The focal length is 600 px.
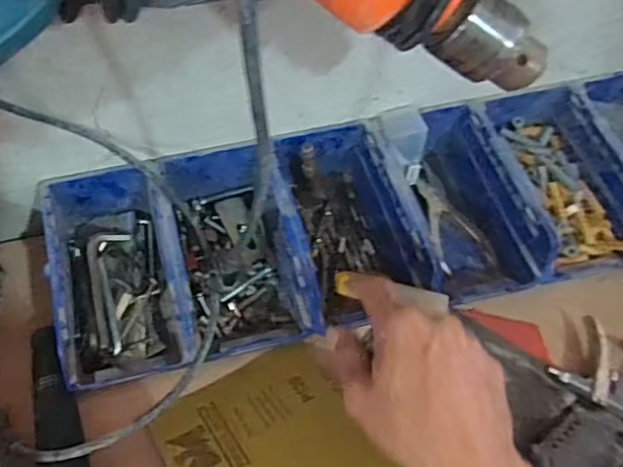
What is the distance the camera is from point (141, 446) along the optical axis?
475 mm

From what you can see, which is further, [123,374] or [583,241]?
[583,241]

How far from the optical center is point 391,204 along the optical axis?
536mm

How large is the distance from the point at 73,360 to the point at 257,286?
0.168 metres

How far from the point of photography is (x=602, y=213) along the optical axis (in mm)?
590

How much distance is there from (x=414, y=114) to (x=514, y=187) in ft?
0.339

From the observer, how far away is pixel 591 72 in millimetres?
588

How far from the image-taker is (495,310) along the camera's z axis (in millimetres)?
587

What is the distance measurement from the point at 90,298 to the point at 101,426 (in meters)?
0.100

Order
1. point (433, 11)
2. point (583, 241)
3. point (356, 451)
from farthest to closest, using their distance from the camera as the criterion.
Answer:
point (583, 241)
point (356, 451)
point (433, 11)

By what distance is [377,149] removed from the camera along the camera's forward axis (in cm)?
54.5

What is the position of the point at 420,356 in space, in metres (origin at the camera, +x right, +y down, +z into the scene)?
(0.061, 0.071, 0.381)

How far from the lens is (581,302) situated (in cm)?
58.4

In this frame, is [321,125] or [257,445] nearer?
[257,445]

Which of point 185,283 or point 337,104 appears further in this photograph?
point 337,104

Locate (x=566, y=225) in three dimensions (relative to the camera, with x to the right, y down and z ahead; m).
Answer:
(0.221, -0.010, 0.589)

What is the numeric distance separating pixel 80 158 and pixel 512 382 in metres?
0.399

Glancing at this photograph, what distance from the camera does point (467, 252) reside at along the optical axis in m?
0.593

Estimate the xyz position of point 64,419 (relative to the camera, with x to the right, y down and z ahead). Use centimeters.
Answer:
(-19.1, 14.3, 45.4)

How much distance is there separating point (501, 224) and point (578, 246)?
0.070m

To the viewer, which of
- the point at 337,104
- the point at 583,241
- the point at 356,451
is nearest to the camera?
the point at 356,451

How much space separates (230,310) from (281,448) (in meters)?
0.118

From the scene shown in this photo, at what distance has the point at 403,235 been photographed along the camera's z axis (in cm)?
53.0
